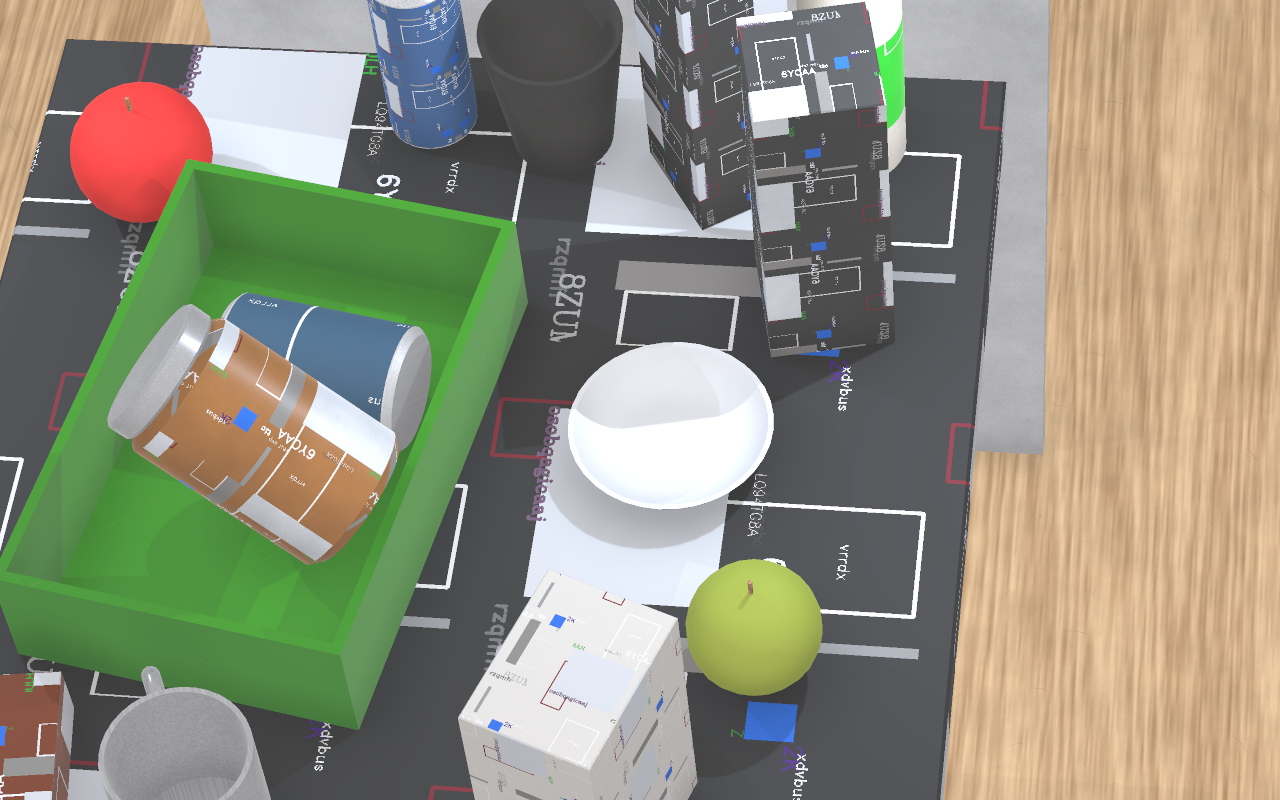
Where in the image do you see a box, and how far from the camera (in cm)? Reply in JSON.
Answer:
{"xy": [582, 703], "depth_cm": 196.4}

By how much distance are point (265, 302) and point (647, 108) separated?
0.867 feet

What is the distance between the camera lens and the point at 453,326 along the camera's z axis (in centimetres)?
230.9

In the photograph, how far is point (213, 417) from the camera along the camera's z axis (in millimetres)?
2077

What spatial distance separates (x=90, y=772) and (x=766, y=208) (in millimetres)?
477

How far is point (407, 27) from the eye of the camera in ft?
7.551

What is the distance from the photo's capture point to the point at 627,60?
2.840m

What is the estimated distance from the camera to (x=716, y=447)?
2243mm

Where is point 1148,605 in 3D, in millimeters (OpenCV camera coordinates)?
(392, 158, 3074)

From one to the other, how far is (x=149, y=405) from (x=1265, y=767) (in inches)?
46.85

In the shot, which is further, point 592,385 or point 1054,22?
point 1054,22

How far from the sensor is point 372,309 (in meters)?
2.321

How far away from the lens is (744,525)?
2.215 m

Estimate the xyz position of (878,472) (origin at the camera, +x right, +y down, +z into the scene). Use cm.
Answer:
(13.3, 4.1, 223.0)

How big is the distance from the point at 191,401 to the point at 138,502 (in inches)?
7.62

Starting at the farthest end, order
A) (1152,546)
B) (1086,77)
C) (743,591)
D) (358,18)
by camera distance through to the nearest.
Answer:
1. (1086,77)
2. (1152,546)
3. (358,18)
4. (743,591)

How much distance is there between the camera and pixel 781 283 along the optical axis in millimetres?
2228

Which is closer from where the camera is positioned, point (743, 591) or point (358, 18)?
point (743, 591)
